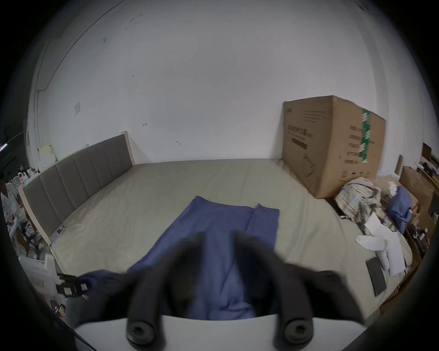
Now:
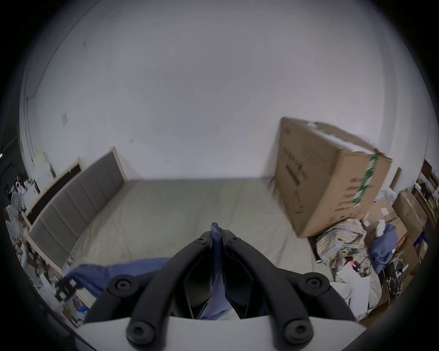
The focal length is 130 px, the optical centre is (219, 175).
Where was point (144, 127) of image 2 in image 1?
[158, 110]
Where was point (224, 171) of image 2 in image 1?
[233, 152]
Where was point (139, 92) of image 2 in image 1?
[157, 79]
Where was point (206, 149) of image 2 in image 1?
[216, 129]
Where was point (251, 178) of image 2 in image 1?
[259, 159]
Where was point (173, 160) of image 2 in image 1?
[184, 142]
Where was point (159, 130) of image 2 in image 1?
[172, 112]
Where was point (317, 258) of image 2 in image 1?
[340, 214]
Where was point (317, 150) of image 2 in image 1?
[316, 108]
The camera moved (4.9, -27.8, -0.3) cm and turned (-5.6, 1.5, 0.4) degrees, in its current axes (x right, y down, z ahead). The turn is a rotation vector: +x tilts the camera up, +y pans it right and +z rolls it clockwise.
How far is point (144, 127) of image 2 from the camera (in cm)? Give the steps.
In image 1: (158, 110)
Lens distortion: too large to triangulate
Depth ≈ 93.7 cm
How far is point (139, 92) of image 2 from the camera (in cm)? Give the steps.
In image 1: (157, 79)
Lens distortion: too large to triangulate
Depth ≈ 77.1 cm
